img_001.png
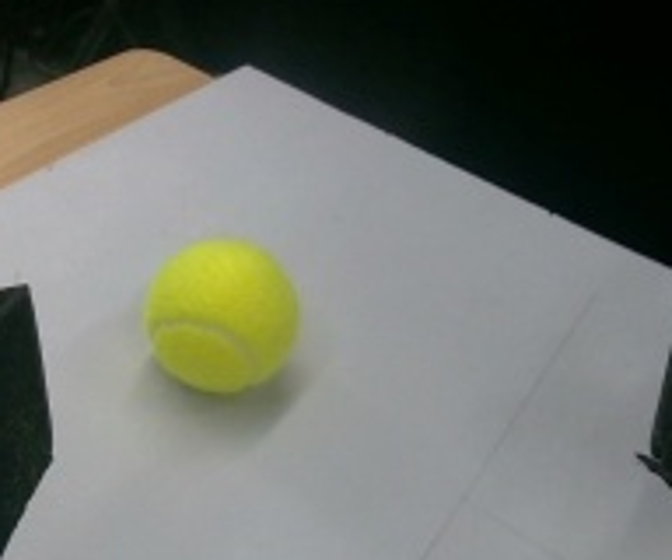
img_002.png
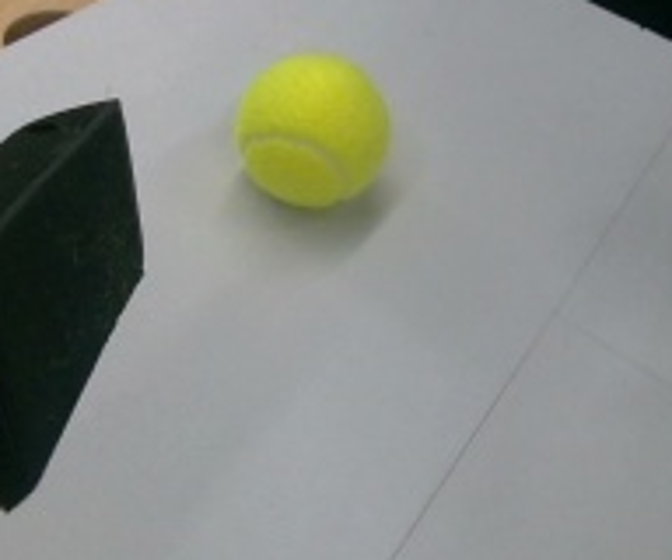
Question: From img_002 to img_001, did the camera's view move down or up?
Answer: Up.

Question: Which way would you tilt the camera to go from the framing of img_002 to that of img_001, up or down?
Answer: Up.

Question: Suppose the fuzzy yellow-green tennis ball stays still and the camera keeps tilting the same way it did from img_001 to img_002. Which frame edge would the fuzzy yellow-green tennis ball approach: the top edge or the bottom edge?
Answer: The top edge.

